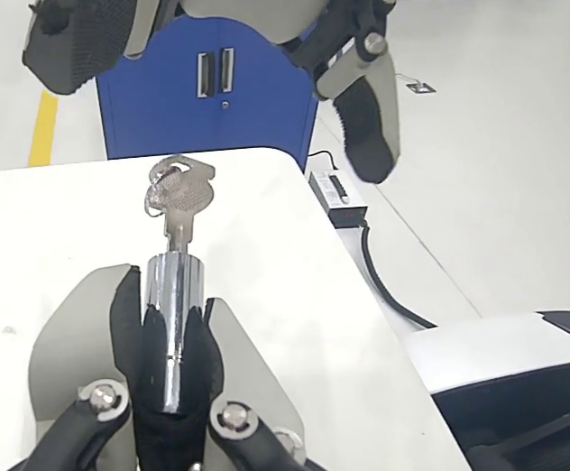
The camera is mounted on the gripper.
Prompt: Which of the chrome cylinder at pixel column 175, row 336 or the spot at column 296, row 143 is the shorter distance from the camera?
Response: chrome cylinder at pixel column 175, row 336

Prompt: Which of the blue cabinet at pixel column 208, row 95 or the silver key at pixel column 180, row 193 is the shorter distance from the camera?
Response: silver key

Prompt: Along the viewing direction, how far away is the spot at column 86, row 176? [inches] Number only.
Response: 24.8

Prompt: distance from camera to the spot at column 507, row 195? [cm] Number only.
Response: 198.4

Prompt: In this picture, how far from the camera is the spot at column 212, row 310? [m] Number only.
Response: 0.116

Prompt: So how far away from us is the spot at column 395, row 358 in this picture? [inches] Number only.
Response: 17.4

